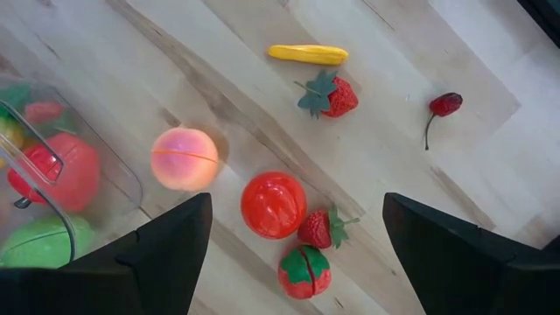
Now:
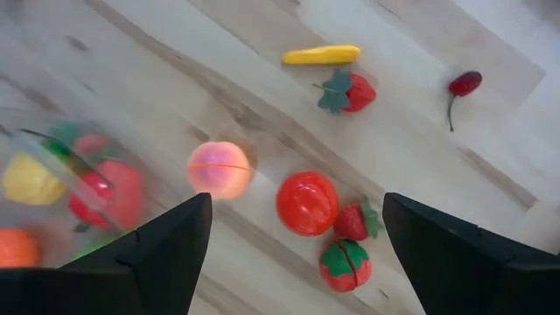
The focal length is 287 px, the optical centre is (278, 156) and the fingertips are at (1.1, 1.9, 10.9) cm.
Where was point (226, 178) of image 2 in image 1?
[191, 169]
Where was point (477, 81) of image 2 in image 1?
[457, 104]
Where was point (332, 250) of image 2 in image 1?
[293, 256]
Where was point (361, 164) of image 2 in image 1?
[334, 171]
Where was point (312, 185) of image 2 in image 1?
[281, 187]
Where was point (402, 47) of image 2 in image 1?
[390, 58]
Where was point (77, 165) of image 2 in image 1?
[24, 134]
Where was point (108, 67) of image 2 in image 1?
[78, 32]
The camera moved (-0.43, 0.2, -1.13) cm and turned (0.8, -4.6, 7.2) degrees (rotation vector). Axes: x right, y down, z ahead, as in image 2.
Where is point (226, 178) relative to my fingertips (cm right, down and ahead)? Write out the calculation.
In image 1: (191, 169)
Lens distortion: small
With the camera's turn undone = (191, 169) rotated by (-0.8, 4.6, -7.2) degrees = (218, 182)
Shift in x = 218 - 226 = -8 px, too small to triangulate
Depth ≈ 23.3 cm
Right of the camera = (x - centre x) * depth / focal length = (226 - 278) * 23.3 / 287 = -4.2 cm
Down from the camera = (y - centre y) * depth / focal length = (178 - 156) * 23.3 / 287 = 1.8 cm
Offset = (right, down, depth) - fingertips = (-4.2, 1.8, 23.3) - (1.1, 1.9, 10.9) = (-5.3, -0.1, 12.4) cm
Between the fingers? no
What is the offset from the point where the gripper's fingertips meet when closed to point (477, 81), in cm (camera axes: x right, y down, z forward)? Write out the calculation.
In image 1: (457, 104)
Lens distortion: small
With the camera's turn undone = (457, 104) rotated by (-0.8, 4.6, -7.2) degrees = (482, 81)
Shift in x = 482 - 477 = 5 px, too small to triangulate
Depth ≈ 23.1 cm
Right of the camera ≈ 16.2 cm
Down from the camera ≈ -6.1 cm
Offset = (right, down, depth) - fingertips = (16.2, -6.1, 23.1) - (1.1, 1.9, 10.9) = (15.1, -8.0, 12.2) cm
Between the fingers? no
